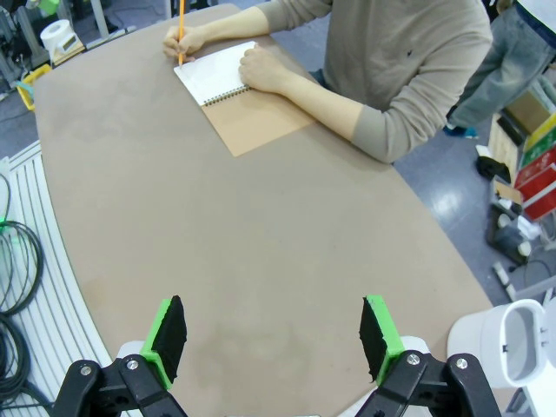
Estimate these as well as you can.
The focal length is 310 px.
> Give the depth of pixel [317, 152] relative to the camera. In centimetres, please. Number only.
57.9
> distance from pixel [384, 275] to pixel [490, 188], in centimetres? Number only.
180.4
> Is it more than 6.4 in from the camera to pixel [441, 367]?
no
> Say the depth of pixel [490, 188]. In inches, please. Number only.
69.9
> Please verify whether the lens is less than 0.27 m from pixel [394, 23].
no
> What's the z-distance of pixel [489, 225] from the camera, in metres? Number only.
1.665
